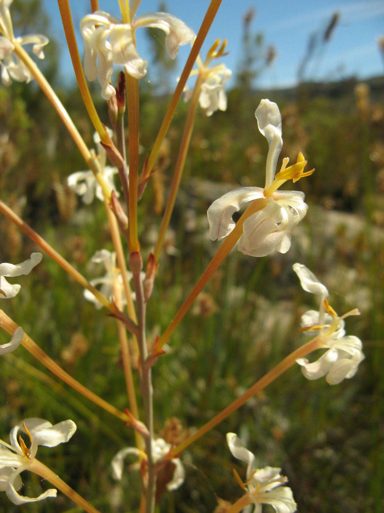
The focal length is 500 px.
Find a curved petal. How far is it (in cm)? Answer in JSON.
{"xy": [271, 134], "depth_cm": 8.5}
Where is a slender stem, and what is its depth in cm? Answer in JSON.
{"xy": [179, 165], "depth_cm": 11.2}
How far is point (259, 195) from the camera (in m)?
0.084
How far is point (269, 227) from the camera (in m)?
0.081
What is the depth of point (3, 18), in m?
0.106
